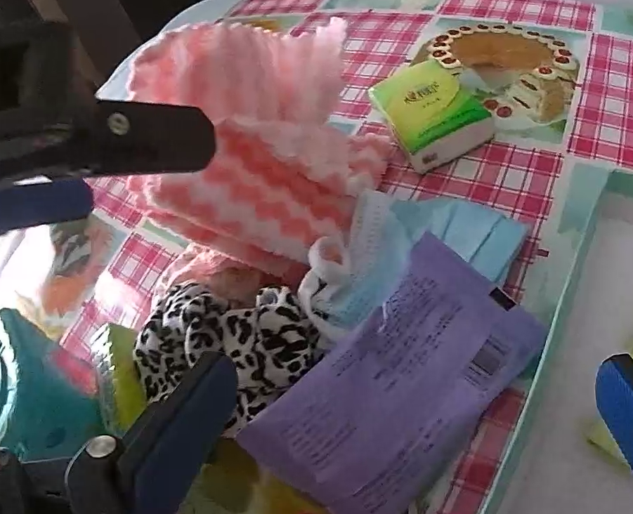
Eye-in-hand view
| line length the point at <158, 371> to the pink-and-white zigzag cloth at pixel <258, 127> | 10.2 centimetres |
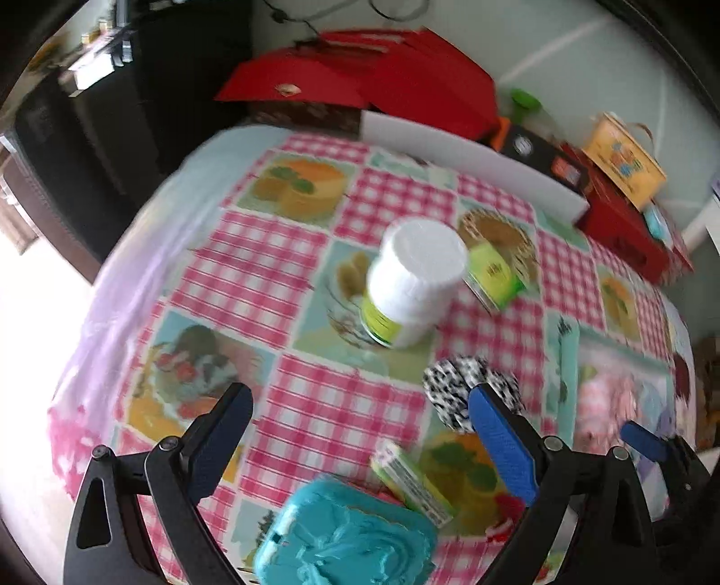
| line length the green packet at pixel <493, 275> to the green label at pixel <381, 322> | 13.0 centimetres |
